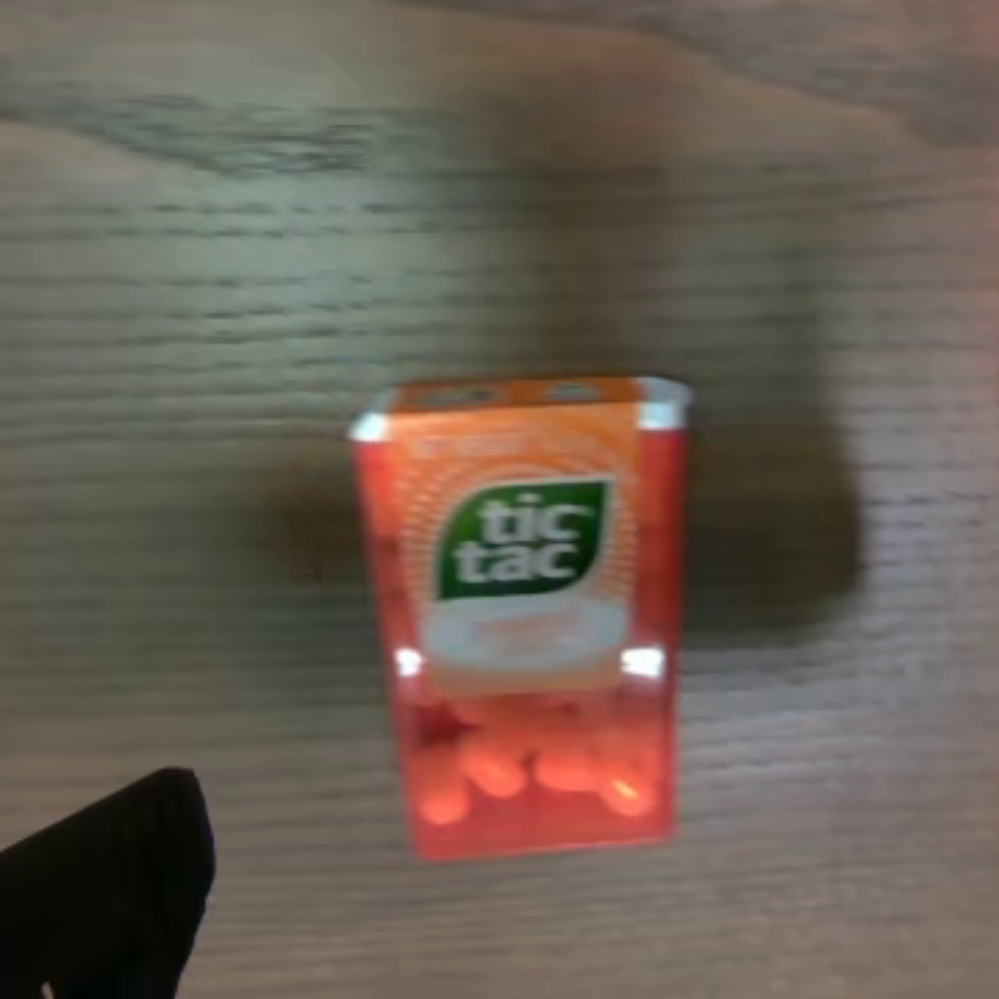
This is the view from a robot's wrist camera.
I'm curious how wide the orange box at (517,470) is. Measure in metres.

About 0.038 m

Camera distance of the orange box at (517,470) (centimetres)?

About 10.6 cm

